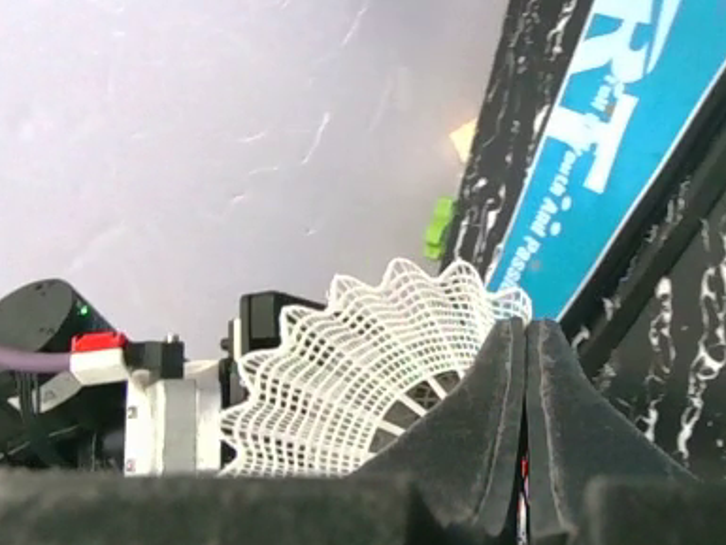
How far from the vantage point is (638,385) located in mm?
583

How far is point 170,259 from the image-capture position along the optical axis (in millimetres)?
820

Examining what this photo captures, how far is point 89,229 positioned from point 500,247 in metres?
0.368

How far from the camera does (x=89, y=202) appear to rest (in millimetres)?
783

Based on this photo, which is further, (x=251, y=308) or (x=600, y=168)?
(x=600, y=168)

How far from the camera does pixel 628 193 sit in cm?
61.1

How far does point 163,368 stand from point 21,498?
1.011ft

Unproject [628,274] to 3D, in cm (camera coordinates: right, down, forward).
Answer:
(20.8, 0.2, 61.4)

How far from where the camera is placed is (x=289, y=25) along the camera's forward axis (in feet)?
2.705

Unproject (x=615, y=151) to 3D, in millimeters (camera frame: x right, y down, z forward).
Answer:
(204, -98, 633)

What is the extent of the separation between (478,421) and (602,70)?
2.080 ft

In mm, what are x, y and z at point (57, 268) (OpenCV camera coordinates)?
(-260, -5, 783)

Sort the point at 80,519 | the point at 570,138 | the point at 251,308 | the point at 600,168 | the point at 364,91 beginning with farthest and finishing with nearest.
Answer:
the point at 364,91, the point at 570,138, the point at 600,168, the point at 251,308, the point at 80,519

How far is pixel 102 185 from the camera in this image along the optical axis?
0.786 metres

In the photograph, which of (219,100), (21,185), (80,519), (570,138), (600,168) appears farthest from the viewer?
(219,100)

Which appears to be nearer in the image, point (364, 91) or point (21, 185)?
point (21, 185)

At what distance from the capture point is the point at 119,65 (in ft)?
2.527

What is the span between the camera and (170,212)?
81.2cm

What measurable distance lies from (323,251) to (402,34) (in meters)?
0.247

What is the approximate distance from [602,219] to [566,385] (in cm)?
55.6

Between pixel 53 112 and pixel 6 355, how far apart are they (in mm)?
429

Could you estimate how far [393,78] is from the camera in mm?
881

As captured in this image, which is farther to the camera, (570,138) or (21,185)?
(21,185)
